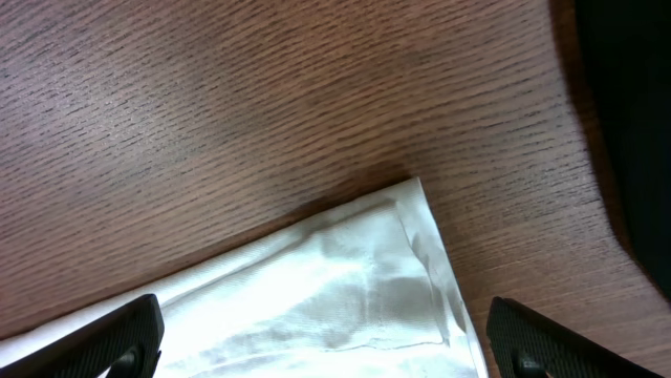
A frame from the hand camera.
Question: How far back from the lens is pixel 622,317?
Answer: ~16 cm

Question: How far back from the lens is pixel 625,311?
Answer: ~15 cm

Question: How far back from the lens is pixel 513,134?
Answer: ~12 cm

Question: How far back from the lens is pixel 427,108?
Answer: ~12 cm

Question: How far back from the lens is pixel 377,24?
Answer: ~11 cm

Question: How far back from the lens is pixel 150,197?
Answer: ~13 cm

